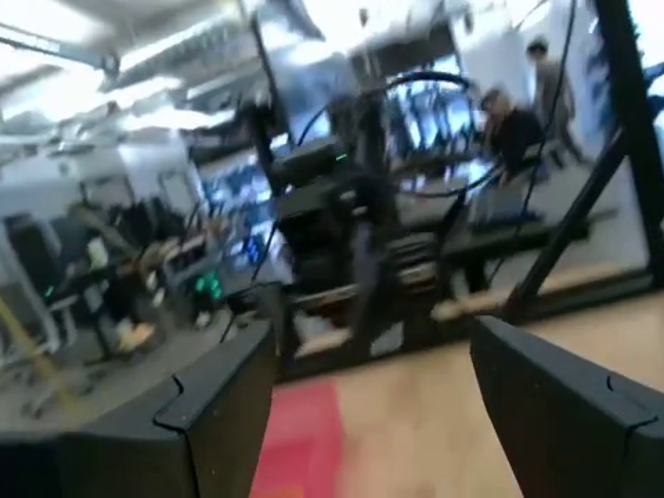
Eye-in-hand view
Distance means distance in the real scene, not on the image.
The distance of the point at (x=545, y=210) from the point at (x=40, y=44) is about 163.7in.
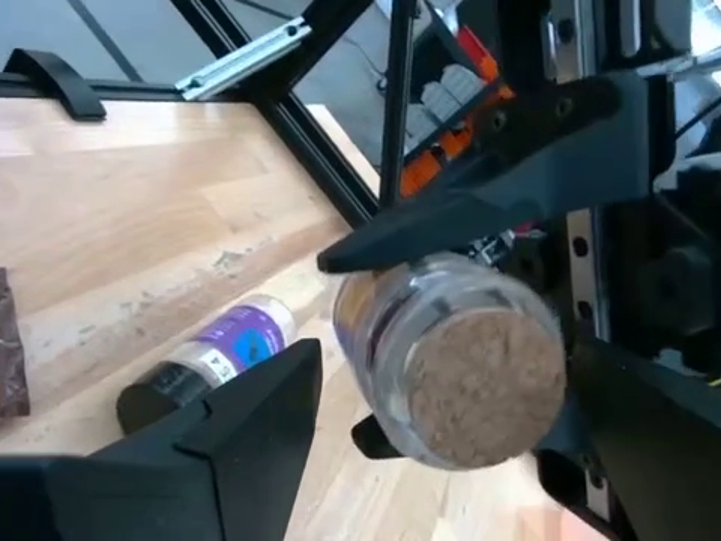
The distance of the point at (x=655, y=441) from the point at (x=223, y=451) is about 2.6in.
